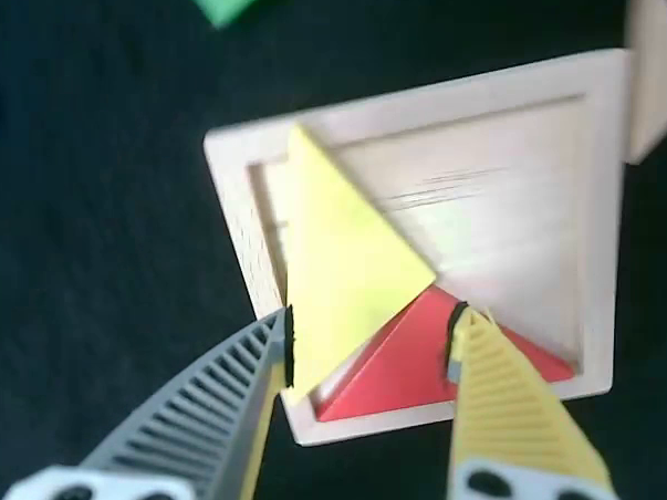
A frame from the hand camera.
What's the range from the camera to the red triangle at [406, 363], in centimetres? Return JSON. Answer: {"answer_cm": 17.6}
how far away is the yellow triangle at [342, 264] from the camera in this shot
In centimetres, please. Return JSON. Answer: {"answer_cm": 15.9}
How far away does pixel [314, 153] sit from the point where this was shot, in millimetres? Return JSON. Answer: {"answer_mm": 143}
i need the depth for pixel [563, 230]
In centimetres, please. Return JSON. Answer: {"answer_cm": 16.1}
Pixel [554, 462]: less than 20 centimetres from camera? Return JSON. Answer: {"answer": true}
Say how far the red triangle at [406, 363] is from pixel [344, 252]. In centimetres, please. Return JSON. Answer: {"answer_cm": 4.8}
